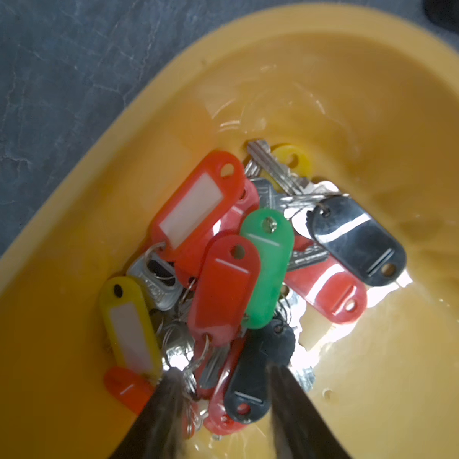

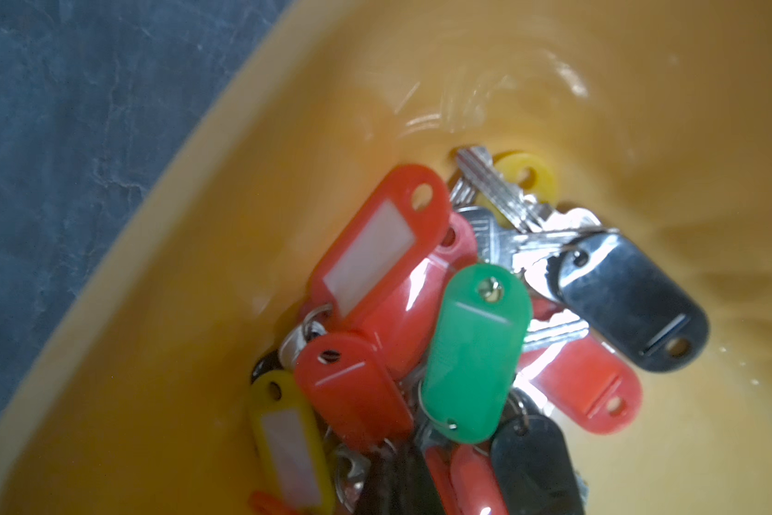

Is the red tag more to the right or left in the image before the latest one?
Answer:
right
